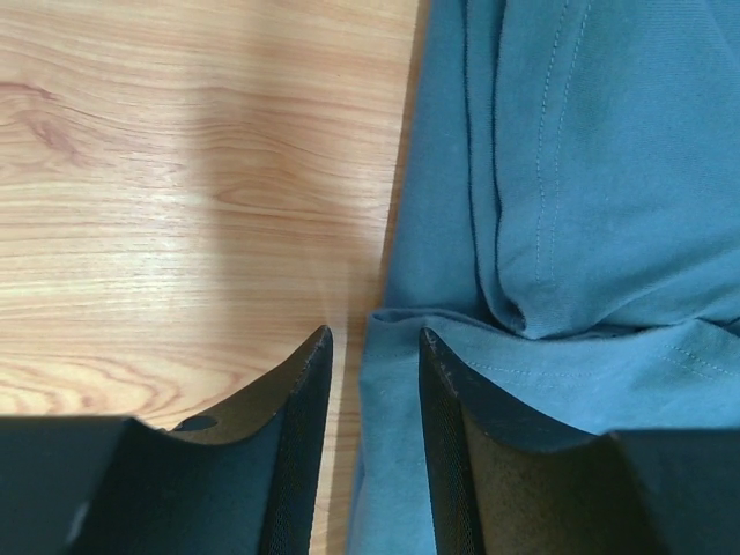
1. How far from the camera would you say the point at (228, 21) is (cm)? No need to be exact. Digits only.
11
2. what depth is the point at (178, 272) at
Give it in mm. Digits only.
133
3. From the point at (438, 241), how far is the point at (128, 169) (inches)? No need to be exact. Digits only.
4
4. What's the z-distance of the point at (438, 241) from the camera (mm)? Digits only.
144
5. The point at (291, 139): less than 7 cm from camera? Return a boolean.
false
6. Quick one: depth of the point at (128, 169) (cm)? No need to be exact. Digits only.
12
